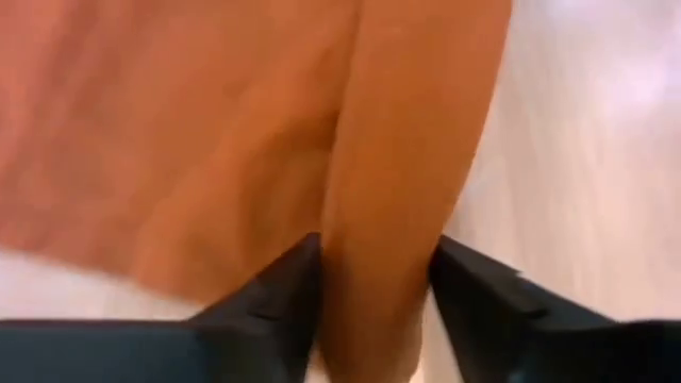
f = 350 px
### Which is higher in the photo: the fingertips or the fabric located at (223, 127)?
the fabric located at (223, 127)

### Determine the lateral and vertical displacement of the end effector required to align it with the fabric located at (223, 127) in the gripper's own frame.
0.052 m to the left and 0.037 m up

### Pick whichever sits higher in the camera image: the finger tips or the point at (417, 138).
the point at (417, 138)

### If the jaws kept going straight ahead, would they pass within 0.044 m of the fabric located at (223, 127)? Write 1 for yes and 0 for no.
0

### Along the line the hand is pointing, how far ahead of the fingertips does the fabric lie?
~0.025 m

